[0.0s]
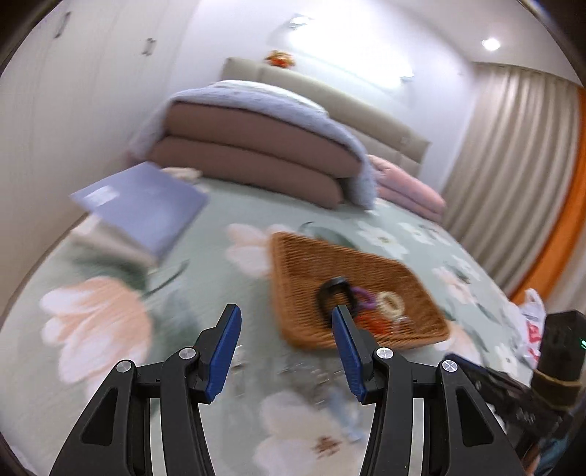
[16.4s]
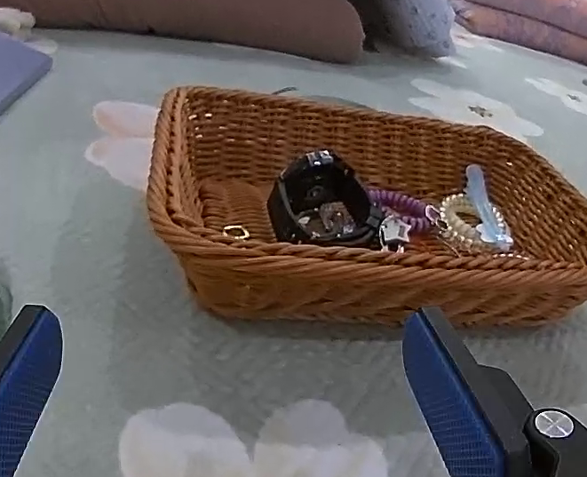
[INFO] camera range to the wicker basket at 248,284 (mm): 243
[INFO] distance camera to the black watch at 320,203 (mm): 334
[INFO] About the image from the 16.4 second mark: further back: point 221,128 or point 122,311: point 221,128
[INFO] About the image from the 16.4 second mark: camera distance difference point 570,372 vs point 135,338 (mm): 41
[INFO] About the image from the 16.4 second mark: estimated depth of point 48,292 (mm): 261
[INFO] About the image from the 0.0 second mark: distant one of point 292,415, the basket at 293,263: basket at 293,263
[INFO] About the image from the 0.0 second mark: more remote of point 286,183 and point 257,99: point 286,183
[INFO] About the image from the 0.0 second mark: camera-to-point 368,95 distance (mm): 1542
